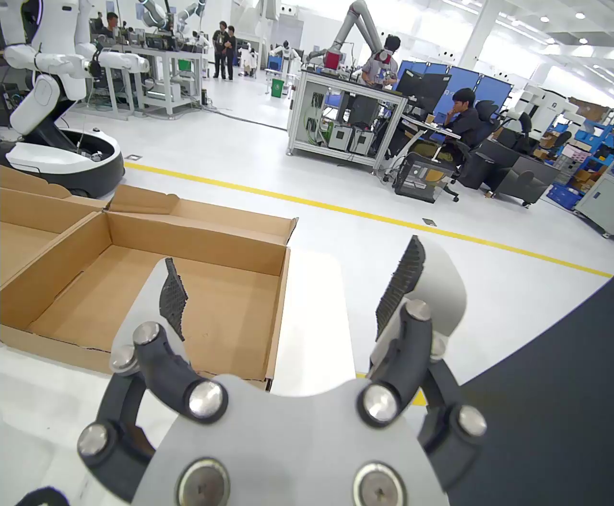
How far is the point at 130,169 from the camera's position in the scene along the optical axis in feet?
6.52

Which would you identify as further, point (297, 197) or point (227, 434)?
point (297, 197)

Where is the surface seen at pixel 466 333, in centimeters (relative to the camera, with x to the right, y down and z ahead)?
(101.7, 52.7, 130.0)

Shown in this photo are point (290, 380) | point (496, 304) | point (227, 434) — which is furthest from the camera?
point (496, 304)

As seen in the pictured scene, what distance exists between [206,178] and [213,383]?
2.28 meters

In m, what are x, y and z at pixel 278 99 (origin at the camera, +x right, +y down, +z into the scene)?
(-0.371, -3.312, 5.192)

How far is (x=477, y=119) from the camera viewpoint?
7.734 ft

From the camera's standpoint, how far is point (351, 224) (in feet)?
6.37

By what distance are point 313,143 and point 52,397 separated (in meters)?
3.13

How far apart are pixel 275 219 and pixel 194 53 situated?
4.39 metres

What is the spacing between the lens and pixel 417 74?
2.49 meters

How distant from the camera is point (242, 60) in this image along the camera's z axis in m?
5.93

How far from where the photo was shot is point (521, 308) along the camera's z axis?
5.069 feet

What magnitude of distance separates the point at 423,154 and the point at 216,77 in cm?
541.0

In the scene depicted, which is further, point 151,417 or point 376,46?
point 376,46

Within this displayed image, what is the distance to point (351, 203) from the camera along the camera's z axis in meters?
2.24

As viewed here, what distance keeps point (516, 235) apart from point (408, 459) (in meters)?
3.47

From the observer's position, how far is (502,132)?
3.19 m

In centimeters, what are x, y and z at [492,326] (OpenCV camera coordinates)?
(125.8, 52.2, 137.3)

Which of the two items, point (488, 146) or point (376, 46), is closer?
point (376, 46)

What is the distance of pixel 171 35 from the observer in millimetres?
3030

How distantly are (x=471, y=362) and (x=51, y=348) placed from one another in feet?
5.27

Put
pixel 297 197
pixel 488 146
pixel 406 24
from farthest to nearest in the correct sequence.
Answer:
pixel 406 24
pixel 488 146
pixel 297 197
